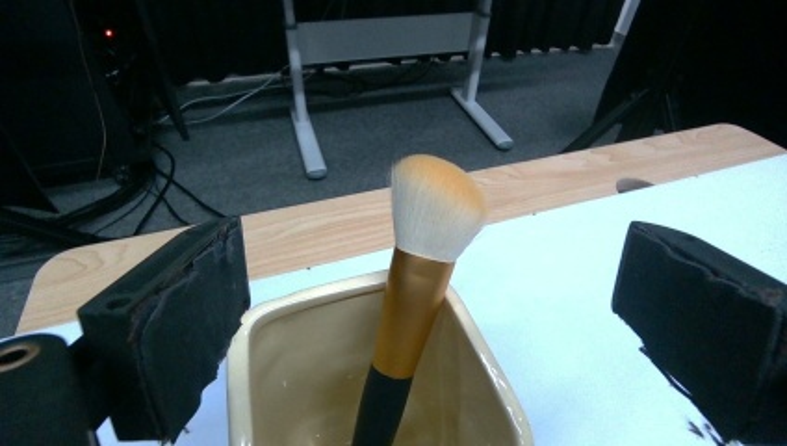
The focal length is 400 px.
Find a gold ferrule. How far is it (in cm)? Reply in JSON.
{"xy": [418, 275], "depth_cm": 13.8}
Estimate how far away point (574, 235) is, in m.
0.338
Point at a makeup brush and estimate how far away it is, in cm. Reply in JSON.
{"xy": [435, 192], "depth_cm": 12.8}
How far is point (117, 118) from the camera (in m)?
1.155
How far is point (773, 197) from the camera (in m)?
0.387
